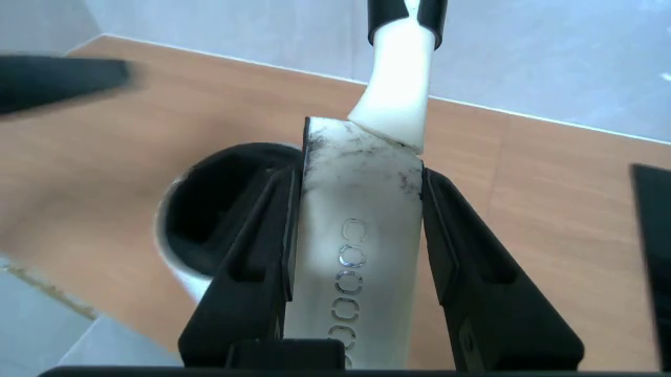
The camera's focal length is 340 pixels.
Does the spot at pixel column 541, row 189 or the holder at pixel column 210, row 215 sit farther from the camera?
Answer: The spot at pixel column 541, row 189
Guess how far the spot at pixel column 494, row 156 is from the lens. [millimetres]
Answer: 573 millimetres
Tell me how far into the scene the knife at pixel column 362, row 199 sits, measured from the camera. [millimetres]
Answer: 125 millimetres
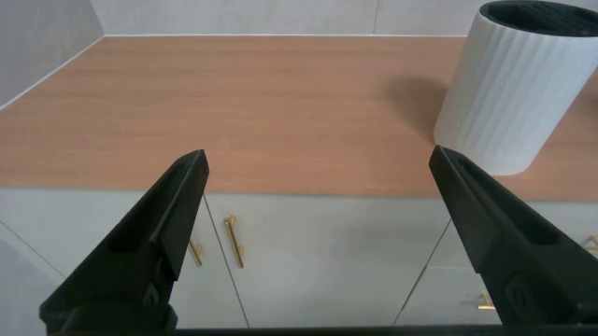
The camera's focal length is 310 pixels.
Does the cabinet doors at pixel column 308, row 252 or the spot at pixel column 510, row 49 sit farther from the camera?
Answer: The cabinet doors at pixel column 308, row 252
Guess how far the spot at pixel column 553, row 213 is from the lens. [millimetres]
Answer: 465 millimetres
Tell me how far into the scene the spot at pixel column 430, row 94 sits, measured from the camera. [millimetres]
Answer: 606 millimetres
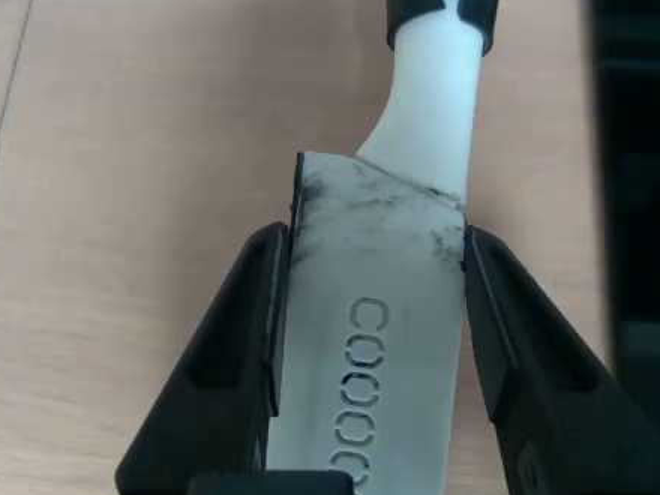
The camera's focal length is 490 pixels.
Guess how far the spot at pixel column 57, row 303 is from the lens. [millimetres]
Answer: 165 millimetres
Tell me how far into the scene the spot at pixel column 212, row 267 sits, measured from the camera. [millimetres]
Answer: 167 millimetres
